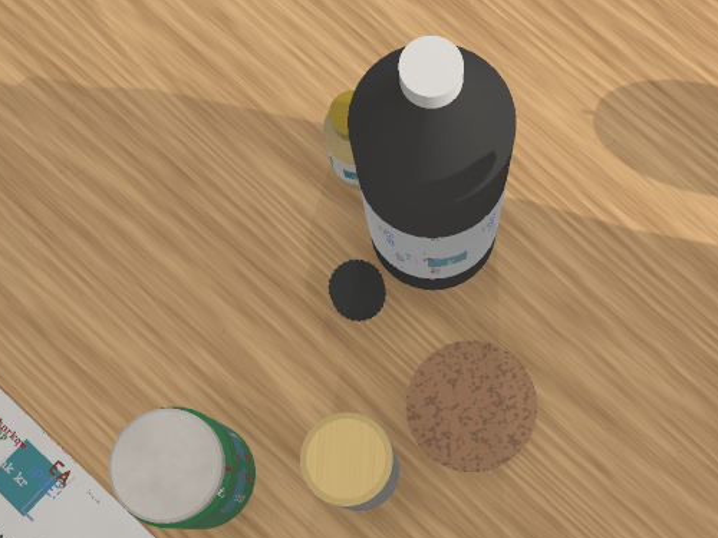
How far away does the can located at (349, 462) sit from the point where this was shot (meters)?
0.714 m
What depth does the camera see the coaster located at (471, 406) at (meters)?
0.846 m
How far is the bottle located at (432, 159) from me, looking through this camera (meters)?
0.618 m
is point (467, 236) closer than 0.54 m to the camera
nope
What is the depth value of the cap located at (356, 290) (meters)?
0.841 m
